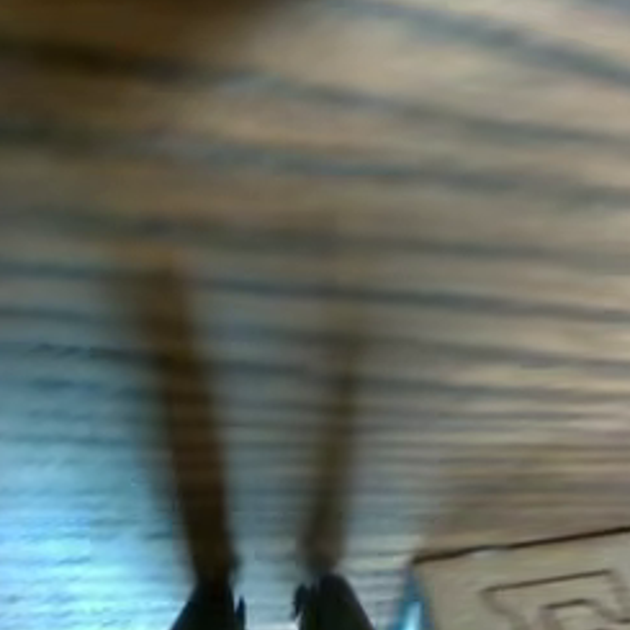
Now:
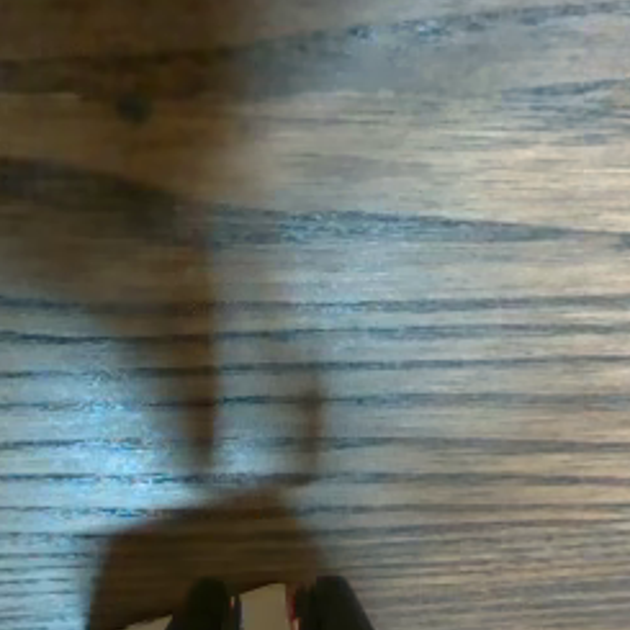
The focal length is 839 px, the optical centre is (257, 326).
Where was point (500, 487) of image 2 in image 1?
out of view
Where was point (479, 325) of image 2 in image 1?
out of view
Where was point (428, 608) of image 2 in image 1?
out of view
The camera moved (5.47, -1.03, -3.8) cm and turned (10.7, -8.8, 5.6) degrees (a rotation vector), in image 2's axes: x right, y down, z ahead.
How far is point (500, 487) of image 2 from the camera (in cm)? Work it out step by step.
Match in image 1: out of view, so can't triangulate
Depth ≈ 11.0 cm
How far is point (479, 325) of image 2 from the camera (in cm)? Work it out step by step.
Match in image 1: out of view, so can't triangulate
Depth ≈ 9.5 cm
